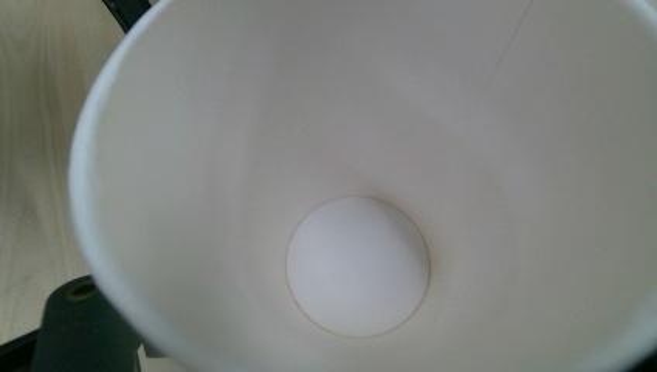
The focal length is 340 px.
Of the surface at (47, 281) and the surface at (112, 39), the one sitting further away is the surface at (112, 39).
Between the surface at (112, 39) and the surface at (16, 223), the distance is 14.3 centimetres.
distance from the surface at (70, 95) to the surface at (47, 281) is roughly 12.4 centimetres
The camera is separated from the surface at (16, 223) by 16.6 centimetres.
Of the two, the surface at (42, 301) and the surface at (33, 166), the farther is the surface at (33, 166).
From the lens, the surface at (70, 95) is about 21.2 centimetres away.
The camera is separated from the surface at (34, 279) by 15.1 centimetres.
